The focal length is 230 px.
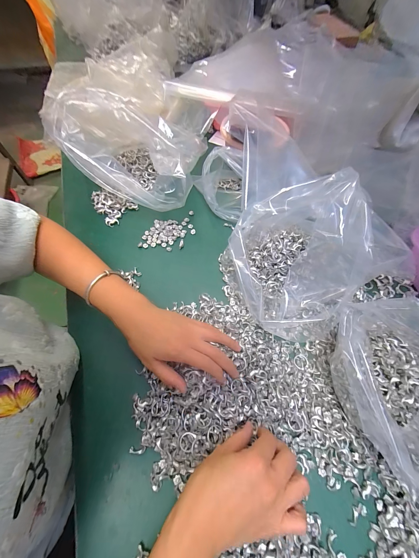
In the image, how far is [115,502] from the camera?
26.2 centimetres

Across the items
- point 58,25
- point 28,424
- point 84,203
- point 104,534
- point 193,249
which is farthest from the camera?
point 58,25

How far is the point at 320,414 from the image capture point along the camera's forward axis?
297 millimetres

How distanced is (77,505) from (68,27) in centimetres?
137.0

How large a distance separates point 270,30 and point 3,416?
0.907 m

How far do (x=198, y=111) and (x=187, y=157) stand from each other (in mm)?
174

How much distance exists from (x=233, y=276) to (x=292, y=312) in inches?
4.48

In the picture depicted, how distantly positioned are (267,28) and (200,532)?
962 mm

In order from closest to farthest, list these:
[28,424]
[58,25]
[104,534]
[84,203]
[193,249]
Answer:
[28,424], [104,534], [193,249], [84,203], [58,25]

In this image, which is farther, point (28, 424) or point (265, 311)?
point (265, 311)

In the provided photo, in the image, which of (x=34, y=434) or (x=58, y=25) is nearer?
(x=34, y=434)

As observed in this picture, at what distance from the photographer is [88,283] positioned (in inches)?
11.78

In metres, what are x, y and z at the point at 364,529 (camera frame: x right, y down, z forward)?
(0.176, 0.284, 0.259)

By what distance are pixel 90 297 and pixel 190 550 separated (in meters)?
0.267

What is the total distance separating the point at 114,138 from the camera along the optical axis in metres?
0.547

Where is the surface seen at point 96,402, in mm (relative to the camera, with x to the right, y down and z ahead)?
(-151, 165, 306)

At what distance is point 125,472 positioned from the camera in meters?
0.274

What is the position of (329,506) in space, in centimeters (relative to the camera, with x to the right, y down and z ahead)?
(14.0, 26.6, 26.7)

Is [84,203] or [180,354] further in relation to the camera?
[84,203]

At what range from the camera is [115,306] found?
29.1 cm

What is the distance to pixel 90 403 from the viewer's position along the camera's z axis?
30.4 centimetres

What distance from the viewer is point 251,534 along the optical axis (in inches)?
7.52

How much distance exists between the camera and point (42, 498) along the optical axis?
0.201 metres
